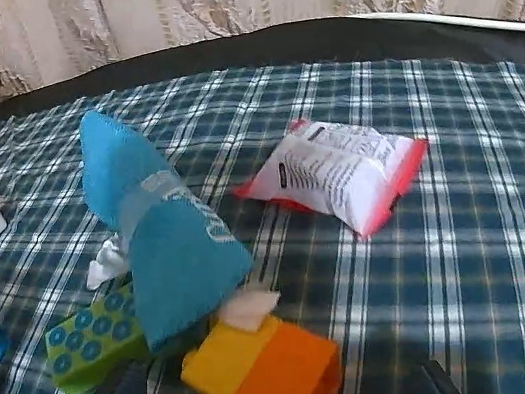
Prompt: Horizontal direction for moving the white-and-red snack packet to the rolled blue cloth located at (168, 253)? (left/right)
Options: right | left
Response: left

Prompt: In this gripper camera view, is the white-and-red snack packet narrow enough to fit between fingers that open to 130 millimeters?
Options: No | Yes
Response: Yes

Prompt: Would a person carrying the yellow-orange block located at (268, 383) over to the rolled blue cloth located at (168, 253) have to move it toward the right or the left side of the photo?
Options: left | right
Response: left

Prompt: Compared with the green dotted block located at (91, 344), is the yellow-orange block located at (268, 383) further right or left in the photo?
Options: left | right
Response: right

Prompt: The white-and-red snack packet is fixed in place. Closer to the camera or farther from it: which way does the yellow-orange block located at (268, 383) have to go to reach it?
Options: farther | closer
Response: farther

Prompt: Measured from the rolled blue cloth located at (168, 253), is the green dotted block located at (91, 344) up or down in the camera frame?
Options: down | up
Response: down

